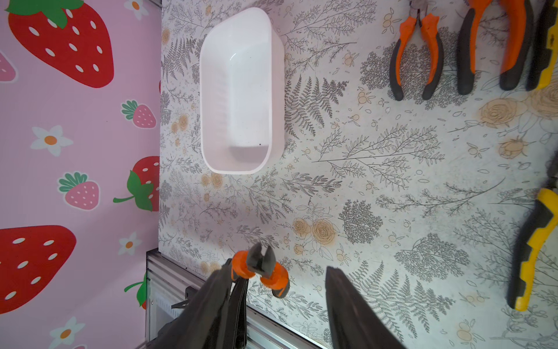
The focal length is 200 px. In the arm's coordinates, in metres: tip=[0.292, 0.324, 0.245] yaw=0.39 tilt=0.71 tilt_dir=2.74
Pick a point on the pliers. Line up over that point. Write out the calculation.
Pliers: pixel (405, 29)
Spot straight below the gripper: (356, 209)
Error right in the picture ≈ 0.063 m
Error up in the picture ≈ 0.216 m
Picture right, in the arm's axes = (cos(yaw), sin(yaw)) = (cos(0.39), sin(0.39)) = (0.925, 0.380)
Picture up, in the arm's axes = (-sin(yaw), cos(yaw)) = (-0.380, 0.925)
Move = error right * picture right + error up * picture up = 0.063 * (0.925, 0.380) + 0.216 * (-0.380, 0.925) = (-0.024, 0.224) m
New position = tip + move = (0.292, 0.324) + (-0.024, 0.224) = (0.268, 0.548) m
Length of the move = sqrt((-0.024)^2 + 0.224^2) = 0.225 m
Lined up already (within 0.02 m)? 0.225 >= 0.02, so no
